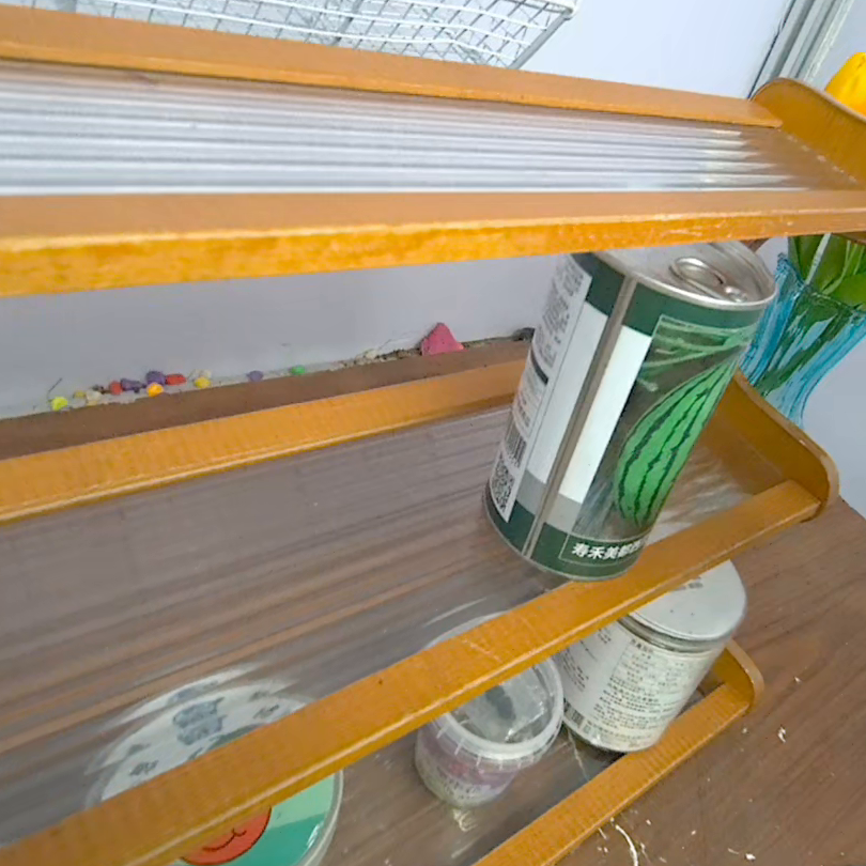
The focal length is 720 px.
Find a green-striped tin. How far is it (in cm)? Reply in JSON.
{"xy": [651, 315], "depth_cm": 22.4}
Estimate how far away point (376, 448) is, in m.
0.32
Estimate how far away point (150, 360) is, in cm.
53.5
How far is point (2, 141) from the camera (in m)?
0.14
